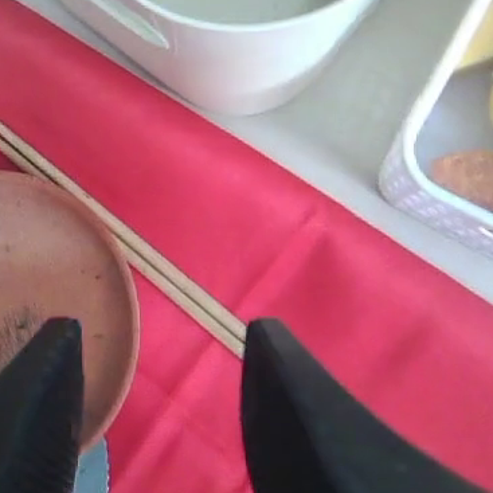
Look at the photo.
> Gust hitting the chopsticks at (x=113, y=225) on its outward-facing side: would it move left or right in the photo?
right
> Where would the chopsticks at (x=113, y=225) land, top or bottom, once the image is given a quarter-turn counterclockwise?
bottom
